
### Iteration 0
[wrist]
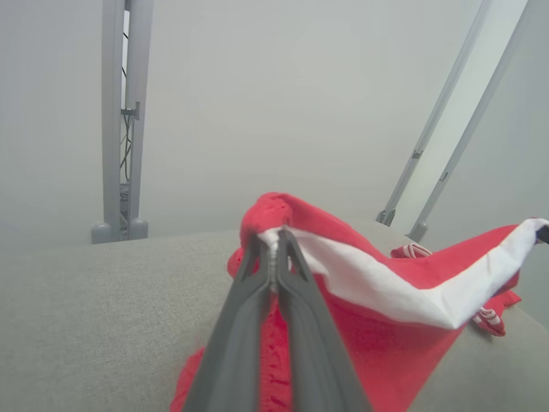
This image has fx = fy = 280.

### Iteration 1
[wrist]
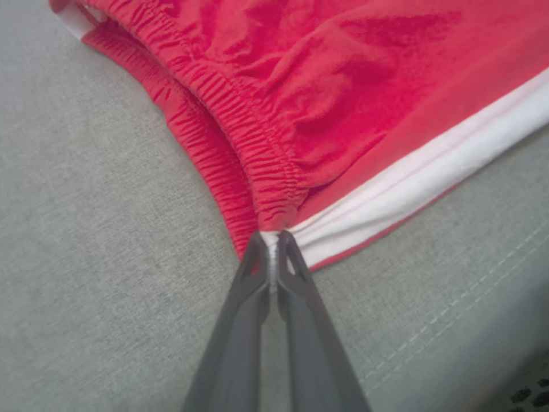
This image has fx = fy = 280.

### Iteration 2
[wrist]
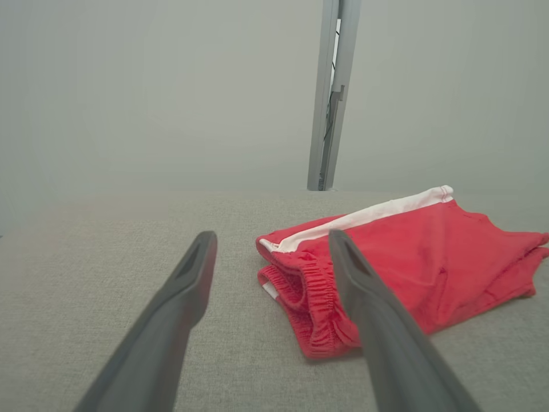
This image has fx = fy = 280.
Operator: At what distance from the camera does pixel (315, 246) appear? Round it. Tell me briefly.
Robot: Pixel (315, 246) sits about 25 centimeters away.
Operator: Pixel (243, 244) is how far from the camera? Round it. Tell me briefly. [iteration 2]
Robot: It's roughly 30 centimeters from the lens.
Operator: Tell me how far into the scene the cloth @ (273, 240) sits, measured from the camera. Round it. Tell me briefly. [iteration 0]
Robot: The camera is 9 centimeters from the cloth @ (273, 240).
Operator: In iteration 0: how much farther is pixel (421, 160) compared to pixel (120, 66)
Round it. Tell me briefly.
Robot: It's 59 centimeters deeper.
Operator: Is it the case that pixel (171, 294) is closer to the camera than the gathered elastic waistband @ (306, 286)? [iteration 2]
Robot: Yes
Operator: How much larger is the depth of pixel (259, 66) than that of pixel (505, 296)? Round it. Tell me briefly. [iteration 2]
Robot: Close to 39 centimeters.
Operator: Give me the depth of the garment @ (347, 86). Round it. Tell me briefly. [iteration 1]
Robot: 12 centimeters from the camera.
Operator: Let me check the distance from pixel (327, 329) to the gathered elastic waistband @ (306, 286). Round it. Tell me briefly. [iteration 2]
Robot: Roughly 3 centimeters.
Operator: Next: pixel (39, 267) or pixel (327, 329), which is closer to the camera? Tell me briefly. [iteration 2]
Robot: Going with pixel (327, 329).
